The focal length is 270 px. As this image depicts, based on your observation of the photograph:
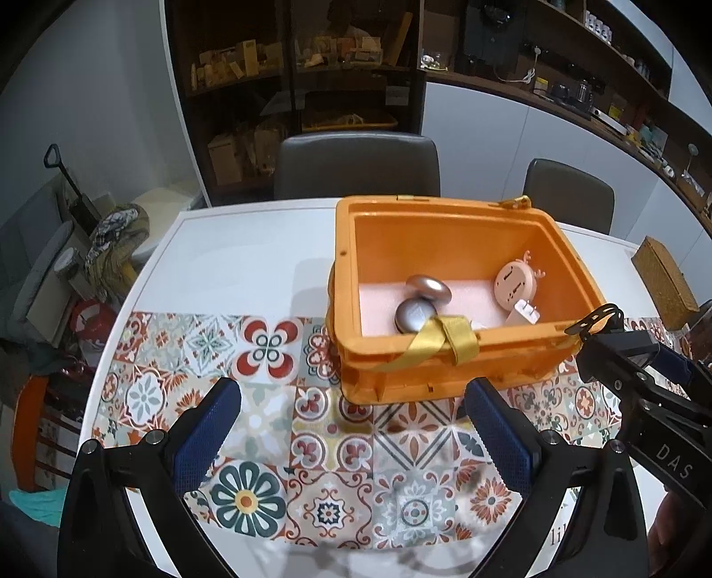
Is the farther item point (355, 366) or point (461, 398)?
point (461, 398)

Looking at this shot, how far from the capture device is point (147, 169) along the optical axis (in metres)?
1.112

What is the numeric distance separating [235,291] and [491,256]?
39.2 centimetres

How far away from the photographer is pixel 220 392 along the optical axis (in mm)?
95

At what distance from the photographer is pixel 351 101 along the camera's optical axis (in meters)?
1.002

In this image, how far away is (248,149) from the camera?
95.8cm

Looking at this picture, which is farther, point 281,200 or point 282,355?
point 281,200

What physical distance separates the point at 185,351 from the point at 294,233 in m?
0.283

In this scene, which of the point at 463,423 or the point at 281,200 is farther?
the point at 281,200

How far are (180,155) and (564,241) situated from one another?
1.632 meters

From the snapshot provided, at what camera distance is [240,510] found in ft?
0.726

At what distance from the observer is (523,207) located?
30.2 centimetres

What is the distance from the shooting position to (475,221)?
1.010 feet

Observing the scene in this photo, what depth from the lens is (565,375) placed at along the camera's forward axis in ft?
1.011

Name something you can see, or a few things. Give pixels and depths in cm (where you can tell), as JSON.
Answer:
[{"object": "orange plastic crate", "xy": [445, 369]}, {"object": "tiled runner", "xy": [312, 445], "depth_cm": 27.4}, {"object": "round white table", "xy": [249, 258], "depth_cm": 45.3}]

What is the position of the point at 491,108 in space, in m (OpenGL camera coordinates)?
(0.462, 0.650, -0.656)

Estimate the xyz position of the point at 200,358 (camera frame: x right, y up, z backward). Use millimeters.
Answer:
(-214, -78, -337)

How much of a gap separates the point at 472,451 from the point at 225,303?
401mm
